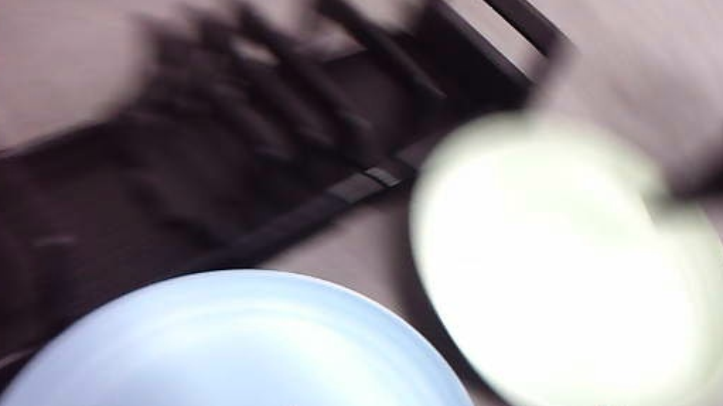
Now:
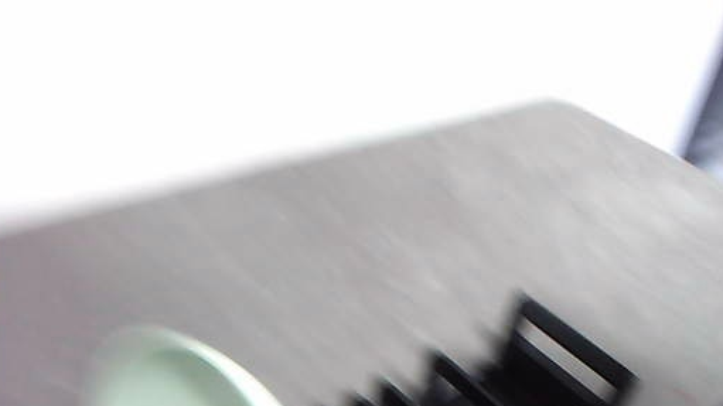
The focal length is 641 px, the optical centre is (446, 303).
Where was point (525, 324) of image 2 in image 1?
out of view
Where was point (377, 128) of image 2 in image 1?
out of view
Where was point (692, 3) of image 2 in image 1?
out of view
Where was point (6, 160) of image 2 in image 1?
out of view
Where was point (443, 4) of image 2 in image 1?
out of view
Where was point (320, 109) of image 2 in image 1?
out of view
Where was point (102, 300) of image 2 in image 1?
out of view
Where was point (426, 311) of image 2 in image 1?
out of view
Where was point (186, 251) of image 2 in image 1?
out of view
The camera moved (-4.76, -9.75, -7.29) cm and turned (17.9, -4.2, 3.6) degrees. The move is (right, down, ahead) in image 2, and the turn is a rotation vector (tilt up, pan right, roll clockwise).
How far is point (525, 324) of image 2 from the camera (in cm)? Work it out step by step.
Same point in image 1: out of view, so can't triangulate
Estimated depth ~ 54.4 cm
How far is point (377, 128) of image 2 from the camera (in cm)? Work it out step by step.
Same point in image 1: out of view, so can't triangulate
Estimated depth ~ 88.2 cm
